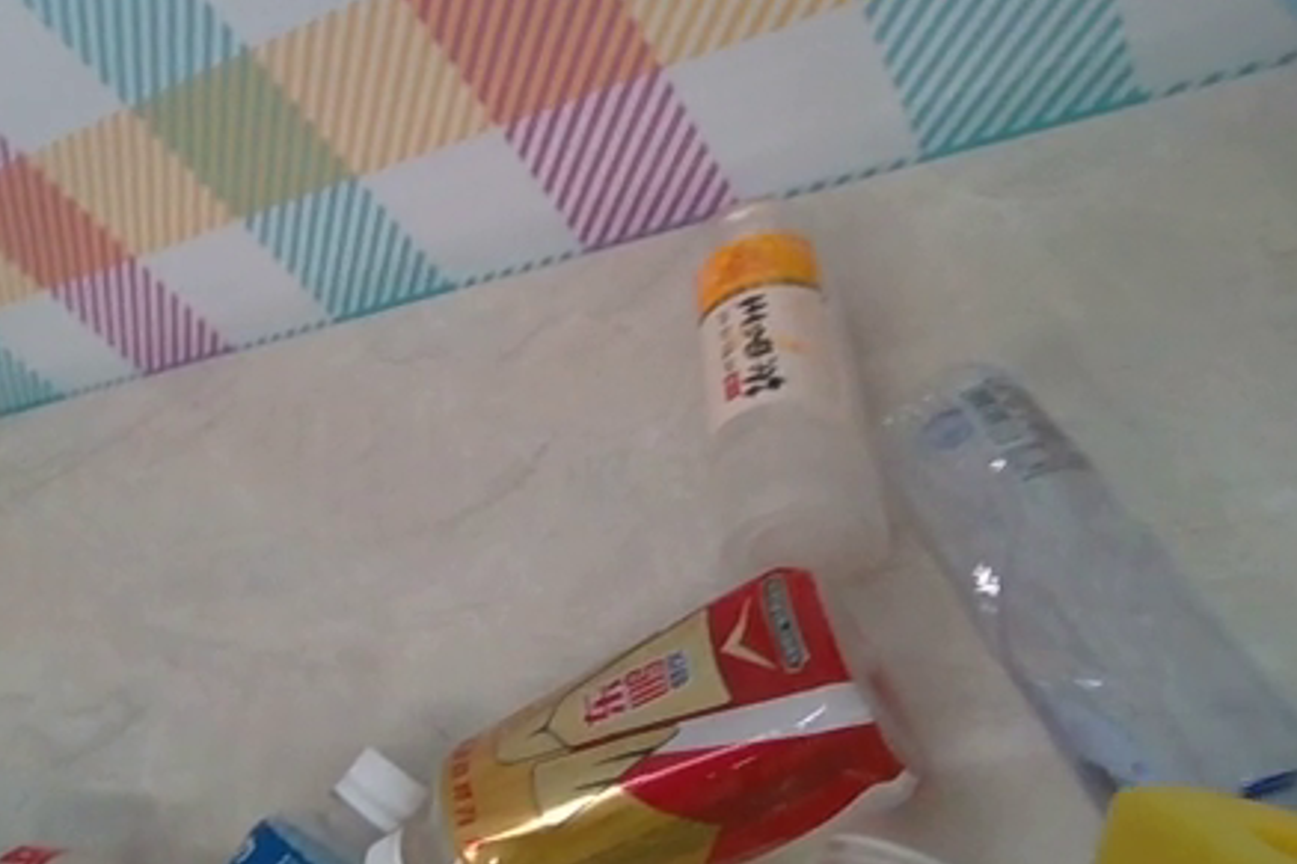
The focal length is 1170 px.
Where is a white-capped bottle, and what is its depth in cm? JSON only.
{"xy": [793, 470], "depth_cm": 38.6}
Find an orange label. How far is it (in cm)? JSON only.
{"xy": [776, 256], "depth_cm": 44.3}
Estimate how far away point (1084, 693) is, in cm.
31.1
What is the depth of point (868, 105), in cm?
50.6
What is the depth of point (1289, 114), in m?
0.42
